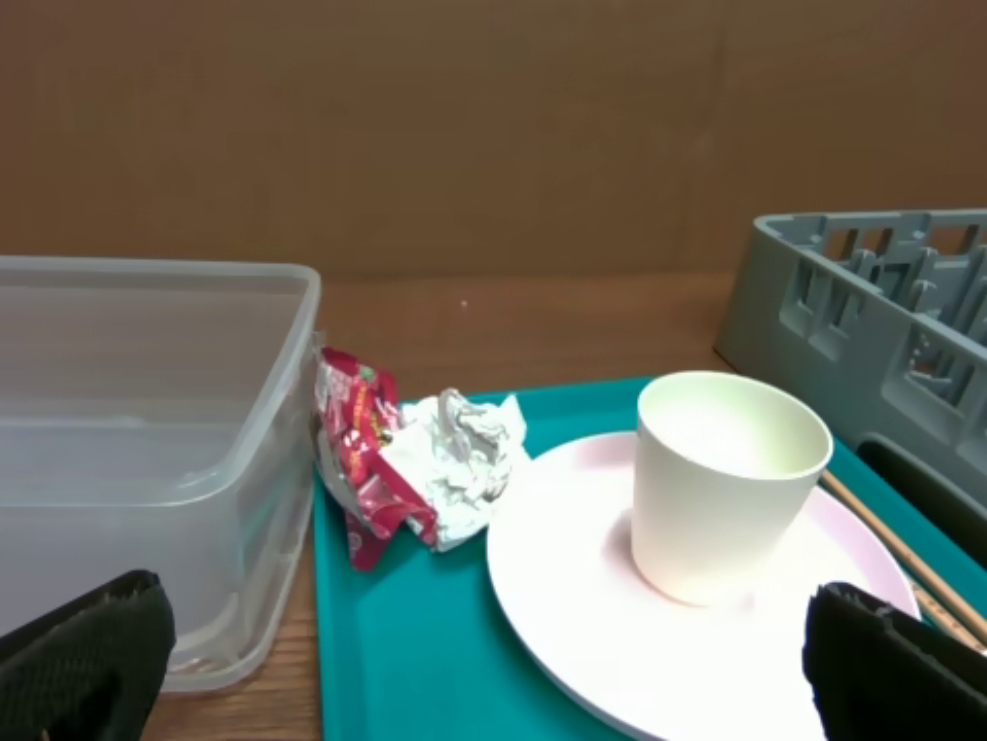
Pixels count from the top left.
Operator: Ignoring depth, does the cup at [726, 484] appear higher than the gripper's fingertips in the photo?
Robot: yes
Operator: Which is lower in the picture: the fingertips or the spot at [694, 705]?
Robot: the spot at [694, 705]
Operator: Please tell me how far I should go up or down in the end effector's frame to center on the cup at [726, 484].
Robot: 0.073 m down
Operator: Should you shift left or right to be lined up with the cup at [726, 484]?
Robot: right
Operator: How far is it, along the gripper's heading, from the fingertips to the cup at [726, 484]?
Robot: ~0.132 m
